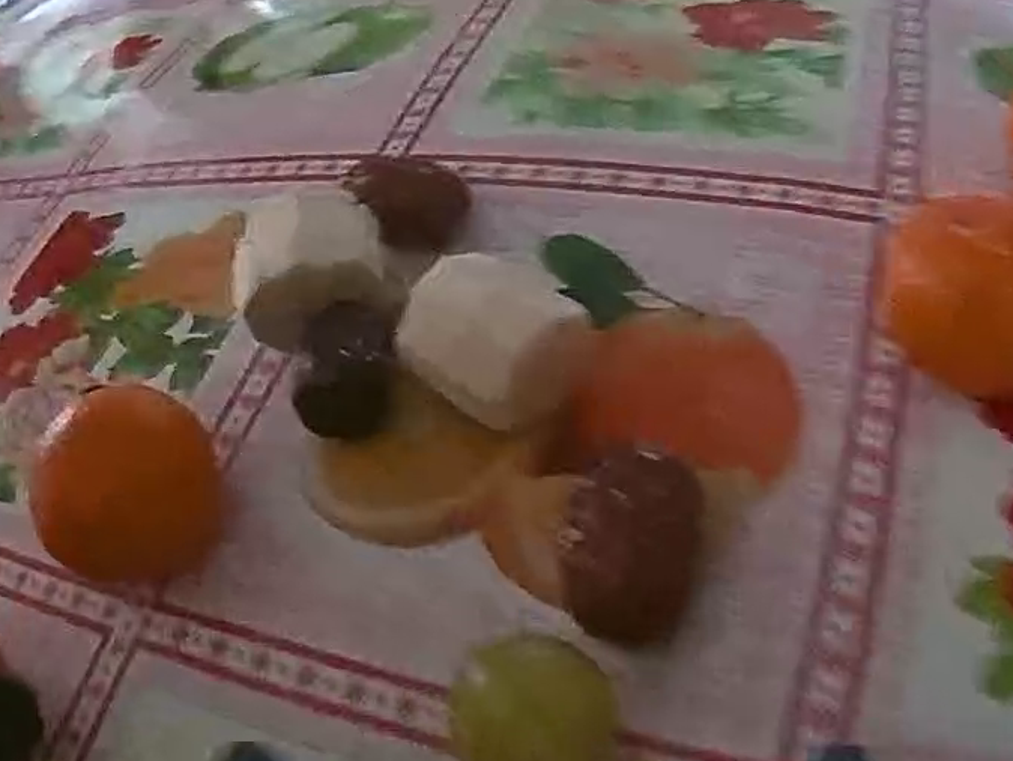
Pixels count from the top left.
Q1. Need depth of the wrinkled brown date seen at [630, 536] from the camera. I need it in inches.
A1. Approximately 5.2 inches

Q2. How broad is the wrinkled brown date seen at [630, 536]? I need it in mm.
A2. Approximately 21 millimetres

